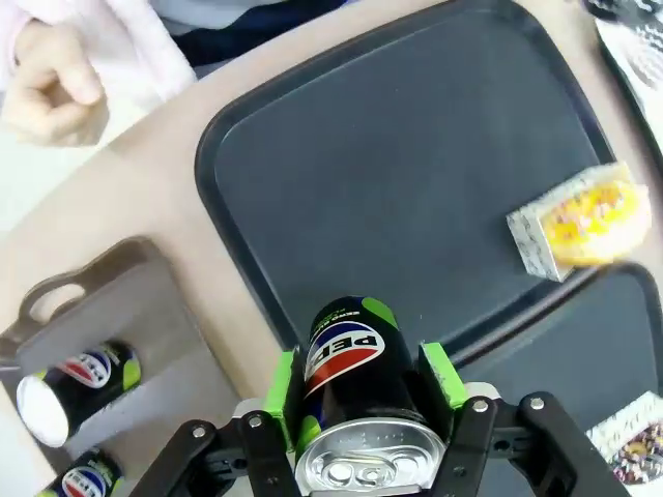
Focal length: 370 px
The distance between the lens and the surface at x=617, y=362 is 12 inches.
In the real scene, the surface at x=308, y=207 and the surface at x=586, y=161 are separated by 10 inches, point to point.
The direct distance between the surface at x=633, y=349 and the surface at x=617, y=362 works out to 1 inch.
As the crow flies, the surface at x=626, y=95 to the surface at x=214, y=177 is 16 inches.
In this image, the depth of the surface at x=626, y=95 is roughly 11 inches.
